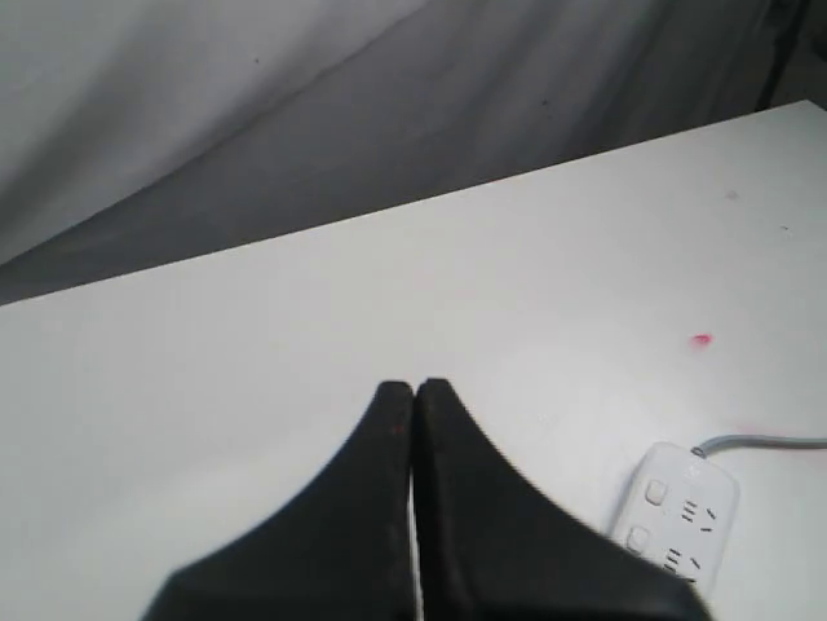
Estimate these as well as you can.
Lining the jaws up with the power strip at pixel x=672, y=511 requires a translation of 7.8 in right and 10.3 in down.
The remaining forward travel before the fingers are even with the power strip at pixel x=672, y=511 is 11.6 in.
